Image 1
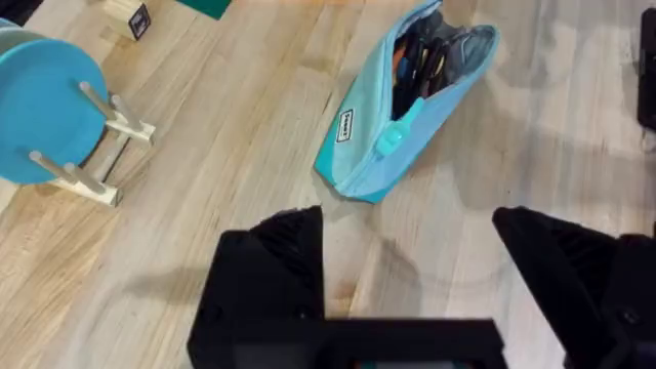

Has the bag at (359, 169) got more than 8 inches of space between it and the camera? Yes
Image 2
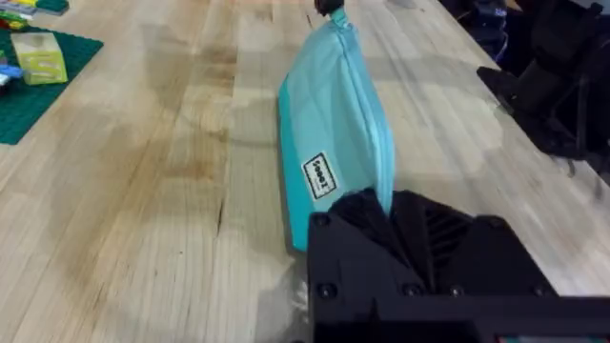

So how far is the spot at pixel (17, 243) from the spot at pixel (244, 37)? 13.5 inches
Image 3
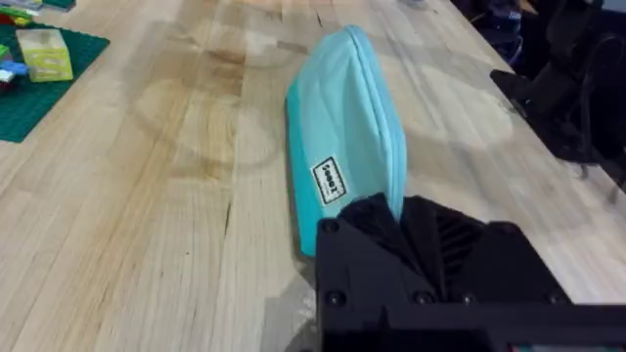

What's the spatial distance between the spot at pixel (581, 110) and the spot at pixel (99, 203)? 21.3 inches
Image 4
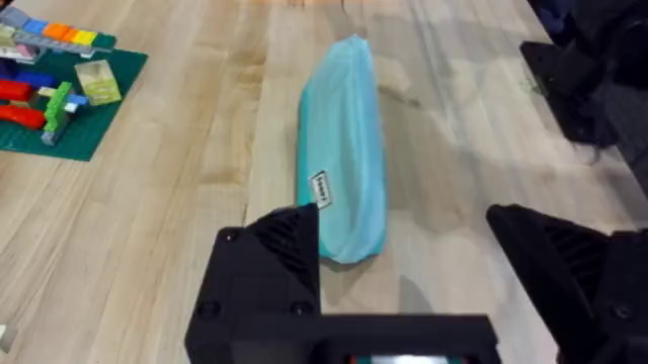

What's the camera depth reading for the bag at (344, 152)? 11.6 inches
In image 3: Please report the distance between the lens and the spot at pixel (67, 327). 7.0 inches
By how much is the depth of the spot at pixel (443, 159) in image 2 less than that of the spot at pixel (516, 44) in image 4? 8.0 inches
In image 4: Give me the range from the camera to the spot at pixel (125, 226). 12.2 inches
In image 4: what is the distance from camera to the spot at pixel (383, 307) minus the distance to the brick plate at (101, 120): -2.4 inches
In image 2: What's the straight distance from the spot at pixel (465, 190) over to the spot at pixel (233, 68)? 10.9 inches
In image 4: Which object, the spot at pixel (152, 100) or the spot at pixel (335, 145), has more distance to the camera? The spot at pixel (152, 100)
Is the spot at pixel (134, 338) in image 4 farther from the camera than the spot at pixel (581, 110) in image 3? No
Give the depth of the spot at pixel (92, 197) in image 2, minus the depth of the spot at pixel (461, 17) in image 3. -21.0 inches
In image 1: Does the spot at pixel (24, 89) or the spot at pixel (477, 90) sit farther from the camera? The spot at pixel (477, 90)
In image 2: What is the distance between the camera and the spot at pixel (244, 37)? 17.7 inches
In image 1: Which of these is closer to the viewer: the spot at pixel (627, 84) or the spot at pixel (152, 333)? The spot at pixel (152, 333)
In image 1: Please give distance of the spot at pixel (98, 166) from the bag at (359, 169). 9.4 inches
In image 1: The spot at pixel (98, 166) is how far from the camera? 13.6 inches
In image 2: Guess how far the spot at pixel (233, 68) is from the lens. 15.4 inches
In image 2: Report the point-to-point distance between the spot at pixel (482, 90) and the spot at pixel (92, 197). 20.7 inches
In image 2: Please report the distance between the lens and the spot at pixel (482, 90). 20.6 inches
